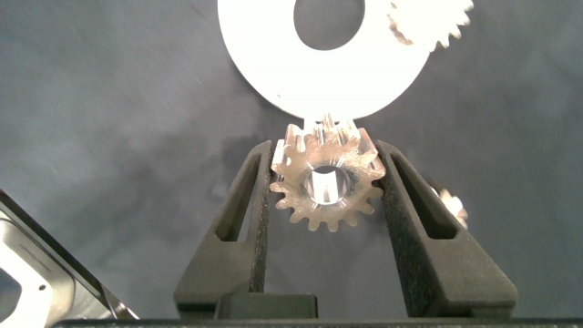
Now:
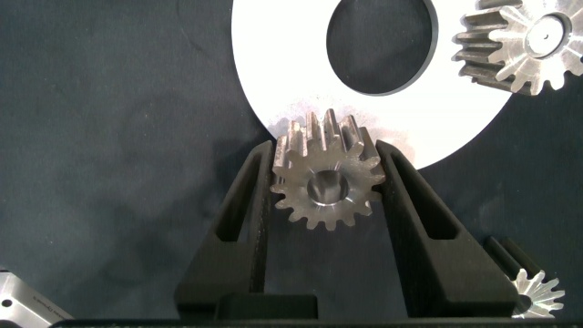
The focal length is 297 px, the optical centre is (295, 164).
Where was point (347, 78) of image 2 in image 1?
[306, 38]
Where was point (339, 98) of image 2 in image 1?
[299, 52]
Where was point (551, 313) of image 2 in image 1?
hidden
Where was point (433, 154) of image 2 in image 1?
[369, 100]
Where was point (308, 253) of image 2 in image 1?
hidden
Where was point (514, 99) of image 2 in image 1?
[426, 60]
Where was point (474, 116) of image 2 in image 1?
[398, 70]
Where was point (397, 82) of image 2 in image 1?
[342, 42]
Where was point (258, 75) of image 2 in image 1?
[239, 30]
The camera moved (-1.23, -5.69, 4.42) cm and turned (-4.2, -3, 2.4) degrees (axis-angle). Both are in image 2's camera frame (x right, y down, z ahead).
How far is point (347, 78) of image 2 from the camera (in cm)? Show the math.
Match in image 1: (306, 38)
Lens distortion: small
Without the rotation = (306, 38) rotated by (4.2, 3, -2.4) degrees = (316, 10)
Disparity in y = 10 - 78 = -68 px
Pixels from centre = 10 - 164 = -154 px
Depth = (focal length * move down - pixels from centre * move ahead) / disparity = (297 * (-5.69) - (-154) * 4.42) / (-68) = (-1689.93 - (-680.68)) / (-68) = -1009.25 / (-68) = 14.8 cm
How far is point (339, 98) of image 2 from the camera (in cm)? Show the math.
Match in image 1: (299, 52)
Lens distortion: small
Without the rotation = (299, 52) rotated by (4.2, 3, -2.4) degrees = (310, 26)
Disparity in y = 26 - 98 = -72 px
Pixels from centre = 26 - 164 = -138 px
Depth = (focal length * move down - pixels from centre * move ahead) / disparity = (297 * (-5.69) - (-138) * 4.42) / (-72) = (-1689.93 - (-609.96)) / (-72) = -1079.97 / (-72) = 15.0 cm
